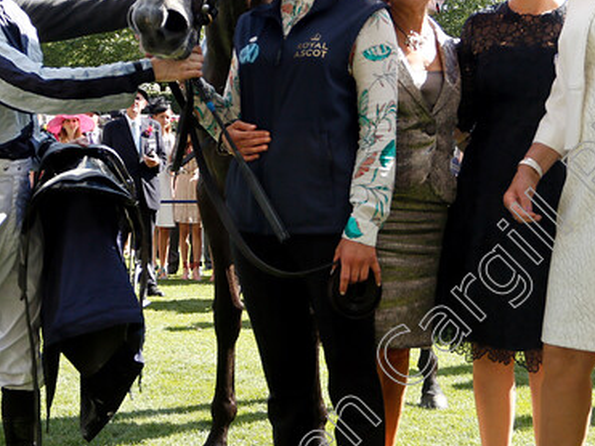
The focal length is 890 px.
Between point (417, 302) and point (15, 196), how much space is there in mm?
1456

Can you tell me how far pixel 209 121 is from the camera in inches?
118

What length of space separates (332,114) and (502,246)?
734mm

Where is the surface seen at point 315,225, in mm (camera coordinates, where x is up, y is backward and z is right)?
(-7, -2815, 59)

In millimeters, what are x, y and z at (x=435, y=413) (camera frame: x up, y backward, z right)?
(-1127, -5241, 822)

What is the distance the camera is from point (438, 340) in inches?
122

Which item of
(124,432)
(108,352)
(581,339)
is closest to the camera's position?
(581,339)

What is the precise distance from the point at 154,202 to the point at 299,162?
26.5 feet

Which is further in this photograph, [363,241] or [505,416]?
[505,416]

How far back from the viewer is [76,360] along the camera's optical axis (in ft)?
10.4

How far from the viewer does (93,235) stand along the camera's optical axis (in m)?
3.17

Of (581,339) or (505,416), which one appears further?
(505,416)

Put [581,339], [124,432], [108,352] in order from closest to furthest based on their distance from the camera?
1. [581,339]
2. [108,352]
3. [124,432]

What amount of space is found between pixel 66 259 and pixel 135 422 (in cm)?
234

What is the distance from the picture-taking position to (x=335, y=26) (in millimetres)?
2799

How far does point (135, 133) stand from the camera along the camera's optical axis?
1093cm

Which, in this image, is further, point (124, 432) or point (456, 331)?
point (124, 432)

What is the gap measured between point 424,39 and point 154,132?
32.0ft

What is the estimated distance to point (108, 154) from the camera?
3.35m

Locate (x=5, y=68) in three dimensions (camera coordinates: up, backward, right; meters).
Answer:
(0.48, -2.85, -0.89)

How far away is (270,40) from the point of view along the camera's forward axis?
9.51 ft

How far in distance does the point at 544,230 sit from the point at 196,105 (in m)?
1.24

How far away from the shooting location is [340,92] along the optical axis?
2792mm
